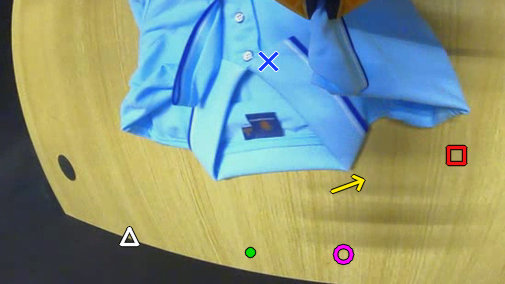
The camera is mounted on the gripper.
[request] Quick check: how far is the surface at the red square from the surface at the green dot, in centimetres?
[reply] 29.2 centimetres
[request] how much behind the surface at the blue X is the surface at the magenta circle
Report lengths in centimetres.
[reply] 8.3 centimetres
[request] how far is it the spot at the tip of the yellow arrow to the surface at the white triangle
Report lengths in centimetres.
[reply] 42.7 centimetres
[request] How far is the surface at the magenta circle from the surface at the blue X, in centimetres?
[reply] 26.1 centimetres
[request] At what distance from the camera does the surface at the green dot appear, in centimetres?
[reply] 37.5 centimetres
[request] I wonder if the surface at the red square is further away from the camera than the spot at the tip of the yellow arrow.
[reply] no
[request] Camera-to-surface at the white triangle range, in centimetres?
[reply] 48.1 centimetres
